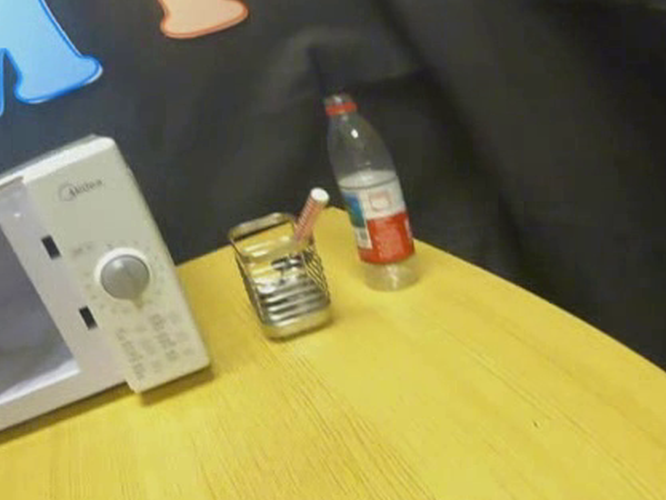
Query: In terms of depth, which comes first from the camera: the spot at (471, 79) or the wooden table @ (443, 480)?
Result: wooden table @ (443, 480)
